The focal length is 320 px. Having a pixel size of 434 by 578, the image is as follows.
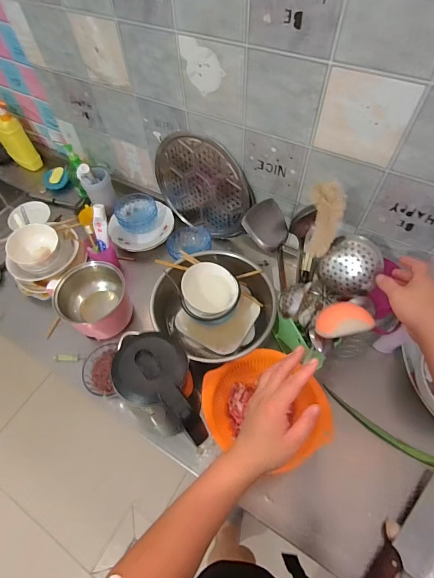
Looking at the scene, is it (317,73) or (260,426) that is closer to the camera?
(260,426)

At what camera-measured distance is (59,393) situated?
1.619m

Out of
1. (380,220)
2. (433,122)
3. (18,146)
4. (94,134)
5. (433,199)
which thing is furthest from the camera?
(18,146)

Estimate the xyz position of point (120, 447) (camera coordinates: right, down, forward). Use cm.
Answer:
(-49.9, 82.2, 164.1)

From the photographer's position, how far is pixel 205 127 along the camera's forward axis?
0.757m

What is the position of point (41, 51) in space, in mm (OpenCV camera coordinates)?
(-475, -641, 857)

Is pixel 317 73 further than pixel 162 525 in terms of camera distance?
Yes

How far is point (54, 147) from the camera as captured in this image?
1190 mm

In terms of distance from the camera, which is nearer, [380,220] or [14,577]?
[380,220]

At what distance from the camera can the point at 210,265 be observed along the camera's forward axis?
75.0 centimetres

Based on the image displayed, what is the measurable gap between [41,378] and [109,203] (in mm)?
1043

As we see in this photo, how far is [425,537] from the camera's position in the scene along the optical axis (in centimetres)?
60.2

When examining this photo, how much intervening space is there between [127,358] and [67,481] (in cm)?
147.8

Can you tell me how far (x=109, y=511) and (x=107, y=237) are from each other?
1.426 meters

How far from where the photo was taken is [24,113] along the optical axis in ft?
3.797

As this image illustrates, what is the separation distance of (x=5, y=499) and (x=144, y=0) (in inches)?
77.68

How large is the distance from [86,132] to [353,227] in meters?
0.876

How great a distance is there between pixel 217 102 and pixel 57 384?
1.519m

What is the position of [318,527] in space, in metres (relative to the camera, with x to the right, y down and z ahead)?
(0.220, 0.523, 0.706)

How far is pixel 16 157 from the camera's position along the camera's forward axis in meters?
1.179

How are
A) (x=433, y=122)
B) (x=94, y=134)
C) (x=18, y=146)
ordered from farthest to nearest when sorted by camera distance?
(x=18, y=146) → (x=94, y=134) → (x=433, y=122)

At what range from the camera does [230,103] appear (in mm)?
673

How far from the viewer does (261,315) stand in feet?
2.656
